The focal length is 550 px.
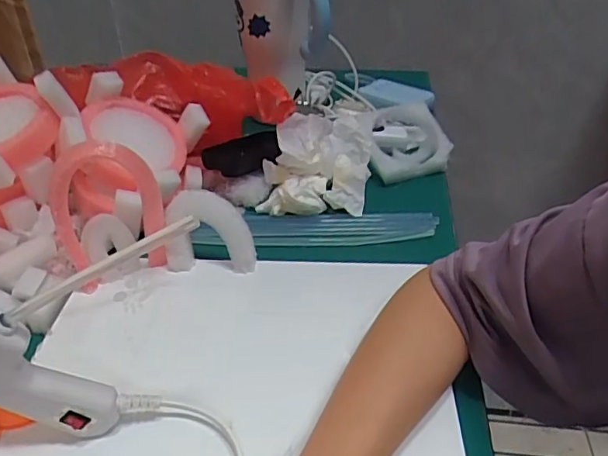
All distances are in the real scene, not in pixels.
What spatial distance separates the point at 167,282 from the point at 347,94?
413 mm

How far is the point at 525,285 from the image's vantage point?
318mm

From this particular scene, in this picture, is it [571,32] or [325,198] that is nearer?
[325,198]

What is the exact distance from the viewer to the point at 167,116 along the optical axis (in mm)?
571

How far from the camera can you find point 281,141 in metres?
0.571

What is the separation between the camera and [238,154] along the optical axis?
60.1 cm

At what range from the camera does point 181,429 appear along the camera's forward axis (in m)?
0.358

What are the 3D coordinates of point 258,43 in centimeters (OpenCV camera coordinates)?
(-5.5, -22.3, 67.0)

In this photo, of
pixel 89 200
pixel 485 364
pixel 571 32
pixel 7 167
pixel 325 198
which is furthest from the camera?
pixel 571 32

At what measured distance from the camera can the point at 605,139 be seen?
1.246 metres

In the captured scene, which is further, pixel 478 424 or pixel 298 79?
pixel 298 79

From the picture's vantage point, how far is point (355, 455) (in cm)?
29.7

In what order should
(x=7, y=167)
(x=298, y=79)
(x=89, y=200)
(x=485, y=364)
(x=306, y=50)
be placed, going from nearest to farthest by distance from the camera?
(x=485, y=364), (x=7, y=167), (x=89, y=200), (x=306, y=50), (x=298, y=79)

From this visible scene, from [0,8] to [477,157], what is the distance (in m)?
1.001

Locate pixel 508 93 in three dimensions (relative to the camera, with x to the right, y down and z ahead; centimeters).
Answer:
(46.7, -30.8, 124.7)

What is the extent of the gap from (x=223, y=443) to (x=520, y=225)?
0.230 metres

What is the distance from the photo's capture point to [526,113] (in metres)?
1.296

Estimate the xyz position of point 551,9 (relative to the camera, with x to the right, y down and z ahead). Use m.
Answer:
(0.547, -0.484, 1.206)

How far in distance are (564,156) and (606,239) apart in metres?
1.121

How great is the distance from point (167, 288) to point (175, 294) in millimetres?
10

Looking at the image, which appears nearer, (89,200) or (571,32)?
(89,200)

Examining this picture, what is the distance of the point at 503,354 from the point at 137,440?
0.782 feet

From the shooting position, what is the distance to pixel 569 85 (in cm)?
130.6
